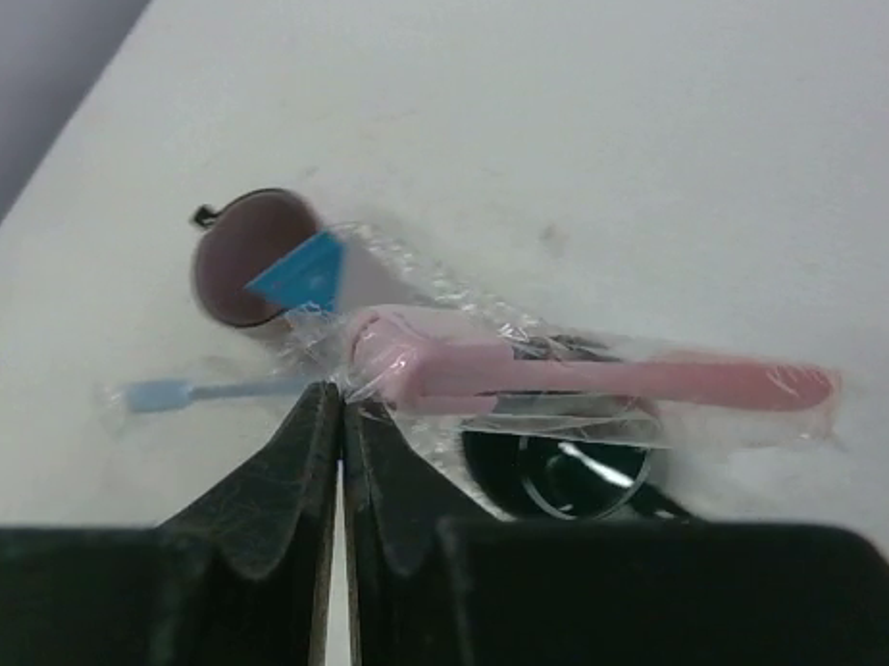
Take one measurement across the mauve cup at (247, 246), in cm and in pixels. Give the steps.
Real size ≈ 8.6 cm
Endpoints: (219, 321), (269, 189)
Size in pixels = √((269 - 219)² + (321 - 189)²) = 141 px
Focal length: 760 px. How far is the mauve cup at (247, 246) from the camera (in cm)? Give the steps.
Distance = focal length · real size / size in pixels = 760 · 8.6 / 141 = 46.4 cm
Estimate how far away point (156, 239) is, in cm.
62.2
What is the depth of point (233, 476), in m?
0.096
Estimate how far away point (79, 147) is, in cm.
70.9
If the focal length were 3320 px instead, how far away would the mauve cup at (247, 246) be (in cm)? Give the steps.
Distance = focal length · real size / size in pixels = 3320 · 8.6 / 141 = 202.5 cm
